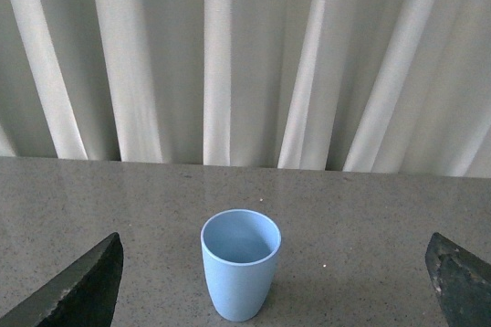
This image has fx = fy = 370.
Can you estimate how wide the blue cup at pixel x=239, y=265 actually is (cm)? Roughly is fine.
roughly 7 centimetres
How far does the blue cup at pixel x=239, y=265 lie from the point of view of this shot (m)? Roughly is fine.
roughly 0.32 metres
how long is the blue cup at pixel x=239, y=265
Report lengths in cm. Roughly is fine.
roughly 12 centimetres
